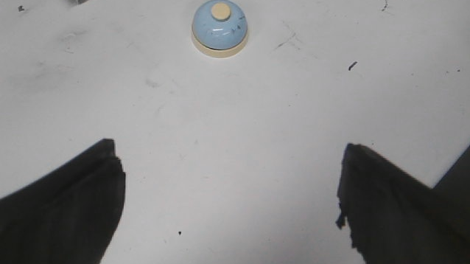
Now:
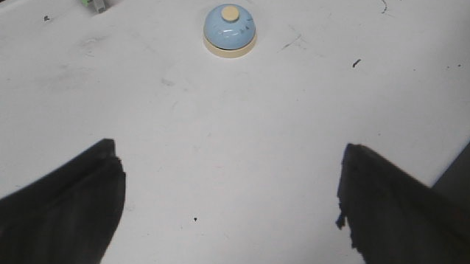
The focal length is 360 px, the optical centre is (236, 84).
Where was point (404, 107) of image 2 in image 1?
[400, 115]
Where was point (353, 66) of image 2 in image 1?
[349, 68]
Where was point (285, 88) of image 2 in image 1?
[277, 93]
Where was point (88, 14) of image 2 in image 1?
[67, 5]
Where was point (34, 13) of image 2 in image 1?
[8, 2]
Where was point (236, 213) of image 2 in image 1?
[222, 228]
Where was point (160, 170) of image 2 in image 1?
[144, 181]
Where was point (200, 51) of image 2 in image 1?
[187, 49]
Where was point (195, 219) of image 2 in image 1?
[180, 233]
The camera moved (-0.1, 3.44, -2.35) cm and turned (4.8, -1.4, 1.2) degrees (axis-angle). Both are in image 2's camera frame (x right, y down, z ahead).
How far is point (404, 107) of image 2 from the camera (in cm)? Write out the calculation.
In image 1: (400, 115)
Lens distortion: small
Without the rotation = (400, 115) rotated by (-4.8, 1.4, -1.2) degrees = (413, 143)
Disparity in y = 143 - 107 = 36 px
Pixels from centre = 143 - 84 = 59 px
Depth = (focal length × move down - pixels from centre × move ahead) / disparity = (360 × 3.44 - 59 × (-2.35)) / 36 = (1238.4 - (-138.65)) / 36 = 1377.05 / 36 = 38.3 cm
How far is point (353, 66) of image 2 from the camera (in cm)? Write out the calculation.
In image 1: (349, 68)
Lens distortion: small
Without the rotation = (349, 68) rotated by (-4.8, 1.4, -1.2) degrees = (359, 96)
Disparity in y = 96 - 66 = 30 px
Pixels from centre = 96 - 84 = 12 px
Depth = (focal length × move down - pixels from centre × move ahead) / disparity = (360 × 3.44 - 12 × (-2.35)) / 30 = (1238.4 - (-28.2)) / 30 = 1266.6 / 30 = 42.2 cm
